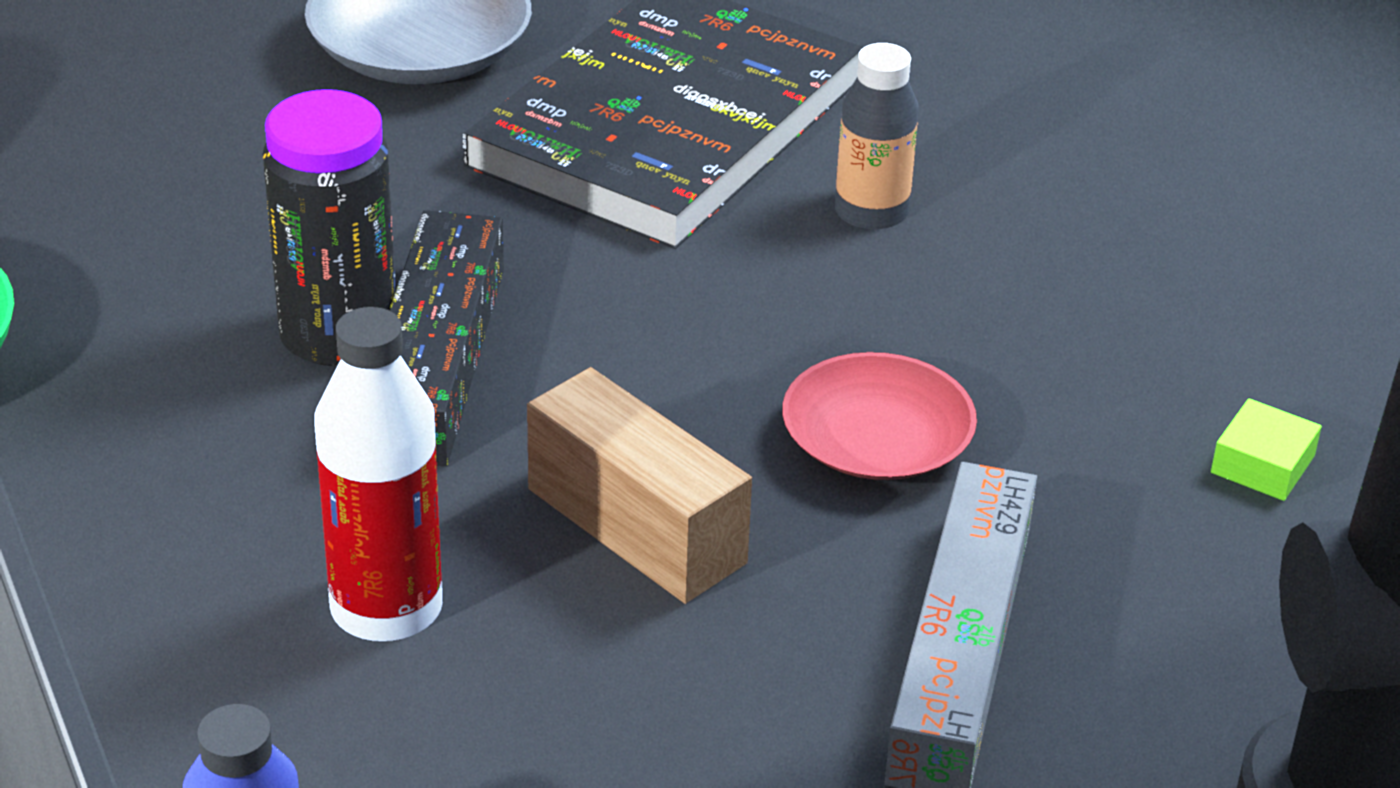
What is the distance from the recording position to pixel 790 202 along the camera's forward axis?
63.36 inches

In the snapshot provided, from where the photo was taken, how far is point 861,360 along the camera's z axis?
4.798 feet

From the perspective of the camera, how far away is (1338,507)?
1406mm

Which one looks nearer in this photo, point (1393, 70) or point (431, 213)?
point (431, 213)

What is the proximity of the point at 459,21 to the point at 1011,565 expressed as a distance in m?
0.637

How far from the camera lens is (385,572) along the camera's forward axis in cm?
127.9

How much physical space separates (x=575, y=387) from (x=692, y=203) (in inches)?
9.22

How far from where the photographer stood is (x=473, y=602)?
1331 mm

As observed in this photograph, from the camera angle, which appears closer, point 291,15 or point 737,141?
point 737,141

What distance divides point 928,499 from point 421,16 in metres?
0.558

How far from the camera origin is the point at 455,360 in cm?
141.9

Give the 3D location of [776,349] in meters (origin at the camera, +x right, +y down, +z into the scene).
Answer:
(0.043, -0.025, 1.497)

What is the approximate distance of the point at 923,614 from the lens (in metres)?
1.276

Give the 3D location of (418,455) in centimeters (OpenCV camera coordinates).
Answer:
(-13.2, 2.9, 124.6)

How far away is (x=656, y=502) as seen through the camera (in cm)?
131.2

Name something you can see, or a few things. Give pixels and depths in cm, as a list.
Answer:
- box (961, 631): 126.8 cm
- block (639, 484): 131.6 cm

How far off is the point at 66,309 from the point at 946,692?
0.577 m

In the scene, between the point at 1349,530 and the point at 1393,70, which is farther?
the point at 1393,70
